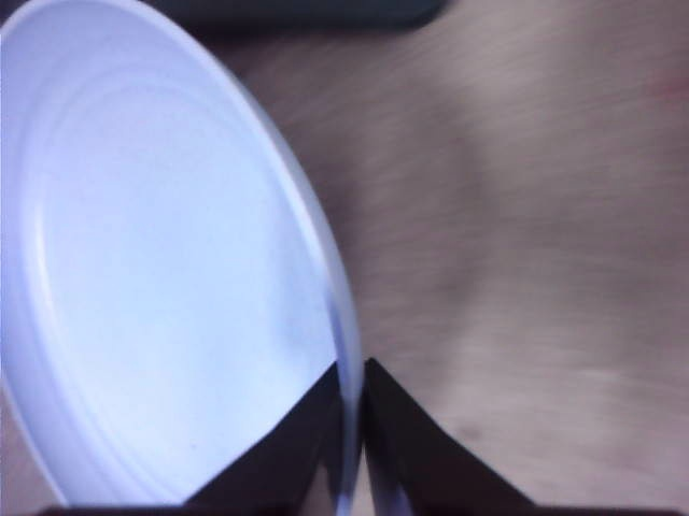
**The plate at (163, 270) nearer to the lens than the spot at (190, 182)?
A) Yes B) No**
B)

